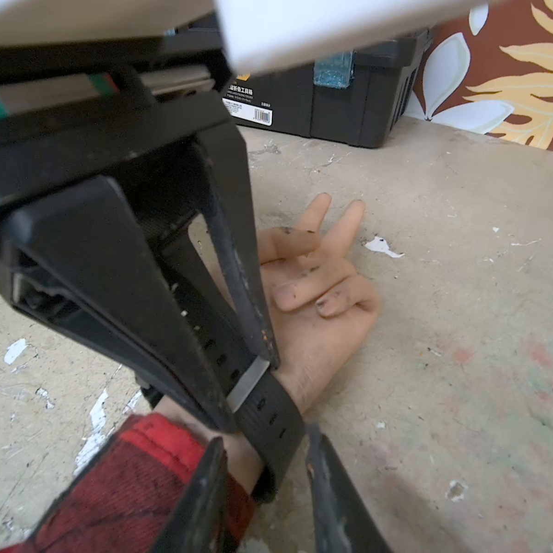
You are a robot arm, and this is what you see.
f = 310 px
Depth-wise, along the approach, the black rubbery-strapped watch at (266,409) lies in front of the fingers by 1.6 centimeters.
